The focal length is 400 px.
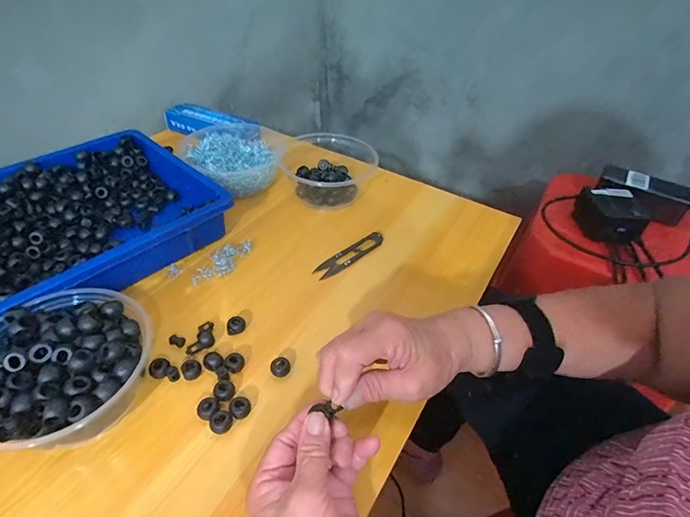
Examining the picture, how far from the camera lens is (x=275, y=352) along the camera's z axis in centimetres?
38.9

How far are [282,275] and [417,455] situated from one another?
0.503m

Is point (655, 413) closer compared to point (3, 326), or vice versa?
point (3, 326)

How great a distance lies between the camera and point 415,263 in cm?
48.5

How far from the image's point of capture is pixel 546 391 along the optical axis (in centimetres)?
44.4

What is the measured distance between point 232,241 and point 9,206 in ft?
0.815

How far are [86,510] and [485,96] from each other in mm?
875

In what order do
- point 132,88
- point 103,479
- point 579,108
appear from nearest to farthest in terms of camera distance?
point 103,479 → point 132,88 → point 579,108

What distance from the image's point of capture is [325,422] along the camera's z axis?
27.5 centimetres

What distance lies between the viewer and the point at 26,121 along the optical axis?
21.15 inches

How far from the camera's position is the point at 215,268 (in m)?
0.460

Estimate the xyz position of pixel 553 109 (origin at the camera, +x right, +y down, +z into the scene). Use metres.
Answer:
(0.413, -0.296, 0.803)

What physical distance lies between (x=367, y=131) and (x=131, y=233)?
0.737 meters

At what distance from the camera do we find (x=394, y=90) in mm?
953

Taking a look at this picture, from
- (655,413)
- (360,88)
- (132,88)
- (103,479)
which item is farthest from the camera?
(360,88)

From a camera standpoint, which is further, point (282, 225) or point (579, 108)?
point (579, 108)

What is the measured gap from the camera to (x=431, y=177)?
109.6 centimetres

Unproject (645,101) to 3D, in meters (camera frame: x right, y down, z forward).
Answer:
(0.547, -0.287, 0.737)

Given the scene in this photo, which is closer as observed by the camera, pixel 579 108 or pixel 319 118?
pixel 579 108

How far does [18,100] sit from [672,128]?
1081 mm

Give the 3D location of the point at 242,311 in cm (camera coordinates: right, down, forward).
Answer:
(-10.7, 5.5, 42.1)

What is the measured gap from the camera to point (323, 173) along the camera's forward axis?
587 millimetres

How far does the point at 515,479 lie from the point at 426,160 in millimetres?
780
